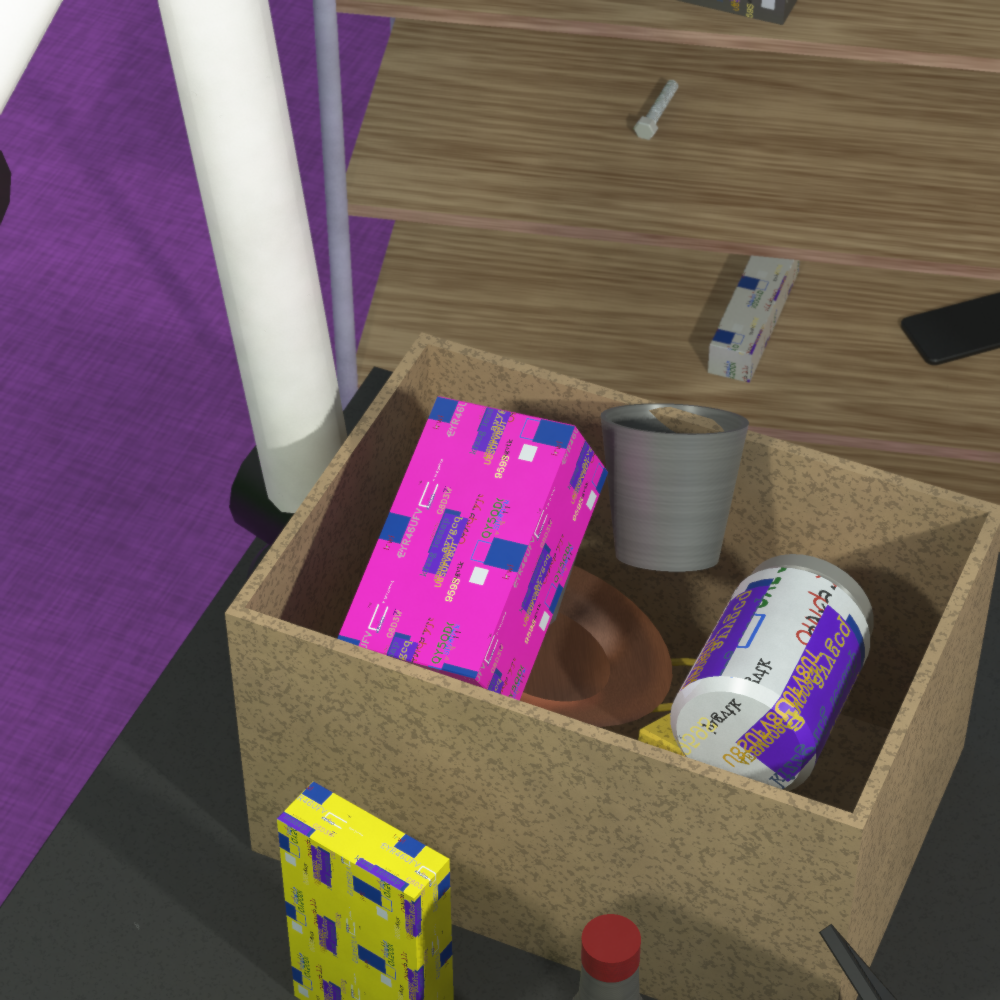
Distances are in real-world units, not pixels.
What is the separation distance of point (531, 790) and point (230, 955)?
0.239 m

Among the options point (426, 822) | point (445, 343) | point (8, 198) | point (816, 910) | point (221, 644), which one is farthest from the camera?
point (221, 644)

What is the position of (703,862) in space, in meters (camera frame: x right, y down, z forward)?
(0.113, 0.201, 1.525)

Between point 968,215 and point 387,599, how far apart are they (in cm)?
114.0

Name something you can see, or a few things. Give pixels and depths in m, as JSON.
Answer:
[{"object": "box", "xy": [477, 545], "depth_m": 1.555}]

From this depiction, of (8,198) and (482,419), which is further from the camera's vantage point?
(482,419)

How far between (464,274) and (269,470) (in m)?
1.130

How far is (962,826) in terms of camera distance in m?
1.725

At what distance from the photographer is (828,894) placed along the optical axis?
149.7cm

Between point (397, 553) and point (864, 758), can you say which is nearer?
point (397, 553)

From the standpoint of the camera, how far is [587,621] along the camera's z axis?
170.0 cm

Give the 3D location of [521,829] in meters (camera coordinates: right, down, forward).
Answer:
(0.012, 0.189, 1.577)

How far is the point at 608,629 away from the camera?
5.563ft

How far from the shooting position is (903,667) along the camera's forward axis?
173.1 centimetres

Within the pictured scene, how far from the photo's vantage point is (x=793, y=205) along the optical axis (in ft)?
8.358

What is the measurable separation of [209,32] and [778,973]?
0.614 meters

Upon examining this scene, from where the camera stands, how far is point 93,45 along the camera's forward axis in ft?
11.545

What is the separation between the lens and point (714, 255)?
285.0cm
